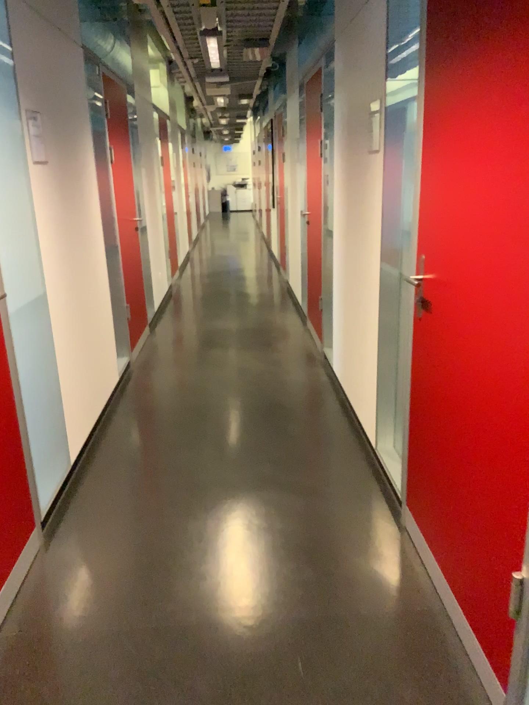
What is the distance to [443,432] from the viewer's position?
1918mm

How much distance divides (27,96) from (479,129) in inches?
75.8

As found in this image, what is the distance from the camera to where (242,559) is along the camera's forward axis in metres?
2.27

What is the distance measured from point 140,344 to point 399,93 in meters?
3.29

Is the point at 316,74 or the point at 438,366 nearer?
the point at 438,366

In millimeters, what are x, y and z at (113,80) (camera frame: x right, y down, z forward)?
(-1070, -1886, 4199)

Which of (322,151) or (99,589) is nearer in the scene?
(99,589)

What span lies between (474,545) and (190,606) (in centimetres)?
98

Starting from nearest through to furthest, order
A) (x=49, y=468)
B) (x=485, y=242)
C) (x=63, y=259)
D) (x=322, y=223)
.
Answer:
(x=485, y=242) < (x=49, y=468) < (x=63, y=259) < (x=322, y=223)

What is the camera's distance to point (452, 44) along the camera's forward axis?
1663 mm

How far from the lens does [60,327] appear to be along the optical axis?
278 cm

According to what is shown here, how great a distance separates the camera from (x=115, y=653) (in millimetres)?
1840

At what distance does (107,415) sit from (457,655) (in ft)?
8.14

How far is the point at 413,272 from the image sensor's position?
2182 millimetres

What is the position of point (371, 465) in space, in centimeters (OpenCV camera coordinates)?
(54, 60, 295)

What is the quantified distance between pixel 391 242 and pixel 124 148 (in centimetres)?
271

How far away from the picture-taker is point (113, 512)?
2.59 meters

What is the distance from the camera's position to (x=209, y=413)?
3.63m

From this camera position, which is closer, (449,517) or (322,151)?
(449,517)

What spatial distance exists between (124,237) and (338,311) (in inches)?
76.8

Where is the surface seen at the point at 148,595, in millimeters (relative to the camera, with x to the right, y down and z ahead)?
(-404, 883, 2082)

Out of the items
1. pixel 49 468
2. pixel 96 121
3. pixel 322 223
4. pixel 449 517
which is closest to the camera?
pixel 449 517

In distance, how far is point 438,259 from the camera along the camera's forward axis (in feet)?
6.21
